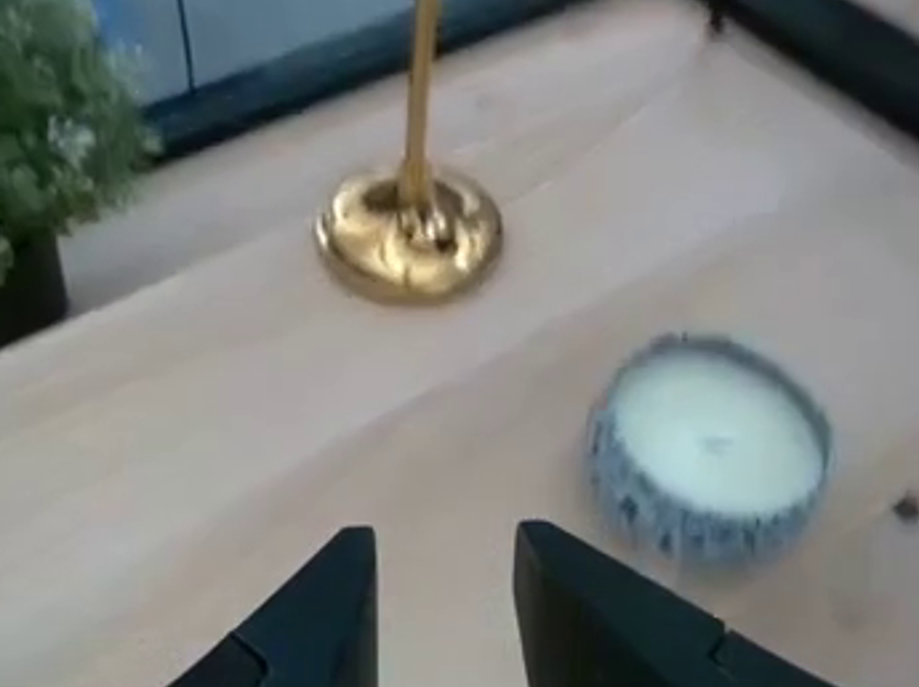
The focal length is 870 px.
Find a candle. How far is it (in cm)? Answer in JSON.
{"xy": [709, 432], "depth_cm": 22.8}
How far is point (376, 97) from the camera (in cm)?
59.4
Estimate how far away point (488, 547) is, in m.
0.24
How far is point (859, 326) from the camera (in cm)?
28.5
